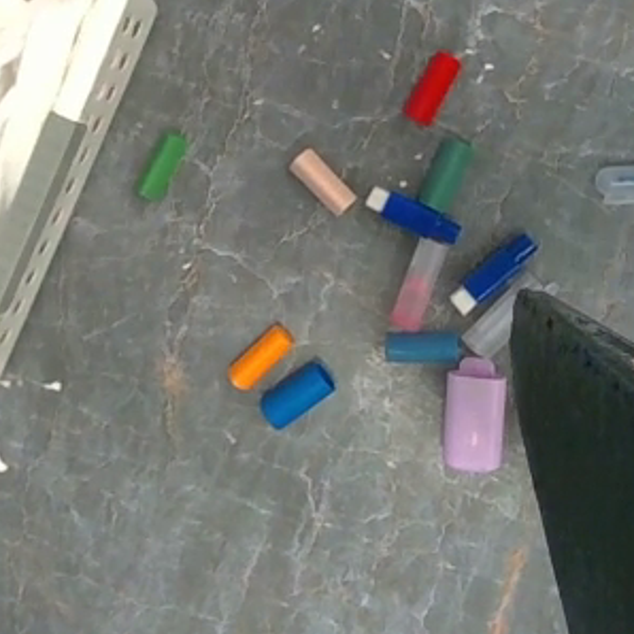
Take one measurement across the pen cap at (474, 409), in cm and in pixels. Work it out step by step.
Actual span ≈ 4.6 cm
Endpoints: (471, 471), (477, 359)
Apparent span = sqrt((477 - 471)^2 + (471 - 359)^2) = 112 px
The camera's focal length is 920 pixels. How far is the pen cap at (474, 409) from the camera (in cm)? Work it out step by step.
Depth = focal length * actual span / apparent span = 920 * 4.6 / 112 = 37.8 cm
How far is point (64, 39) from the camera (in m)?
0.33
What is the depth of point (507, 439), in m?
0.39
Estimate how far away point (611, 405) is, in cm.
10.6
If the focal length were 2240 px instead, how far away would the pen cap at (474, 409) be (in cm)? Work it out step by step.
Depth = focal length * actual span / apparent span = 2240 * 4.6 / 112 = 92.0 cm
